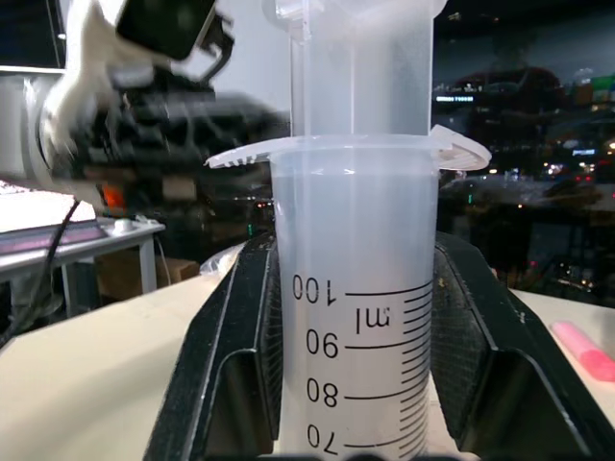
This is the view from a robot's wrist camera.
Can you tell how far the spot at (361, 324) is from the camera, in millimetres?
70 mm.
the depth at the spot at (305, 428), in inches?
3.1 in.
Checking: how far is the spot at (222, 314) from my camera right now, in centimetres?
6.6 cm.
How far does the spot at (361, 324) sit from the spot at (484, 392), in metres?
0.023 m.
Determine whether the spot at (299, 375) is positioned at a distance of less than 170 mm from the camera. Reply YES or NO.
YES.
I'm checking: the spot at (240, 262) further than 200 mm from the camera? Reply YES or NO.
NO.
